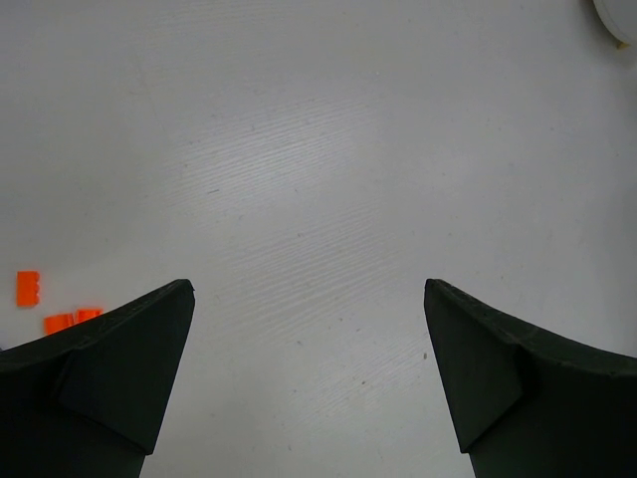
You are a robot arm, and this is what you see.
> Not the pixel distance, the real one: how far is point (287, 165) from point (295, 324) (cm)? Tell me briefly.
Straight-line distance, point (287, 165) to point (295, 324): 14.1 cm.
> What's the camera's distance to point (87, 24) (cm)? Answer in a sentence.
The camera depth at point (87, 24) is 29.9 cm.
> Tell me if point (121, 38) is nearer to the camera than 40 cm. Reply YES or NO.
YES
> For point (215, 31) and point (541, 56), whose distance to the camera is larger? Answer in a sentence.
Seen from the camera, of point (215, 31) and point (541, 56) the further one is point (541, 56).
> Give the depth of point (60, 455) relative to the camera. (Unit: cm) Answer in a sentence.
The z-distance from the camera to point (60, 455) is 7.7 cm.
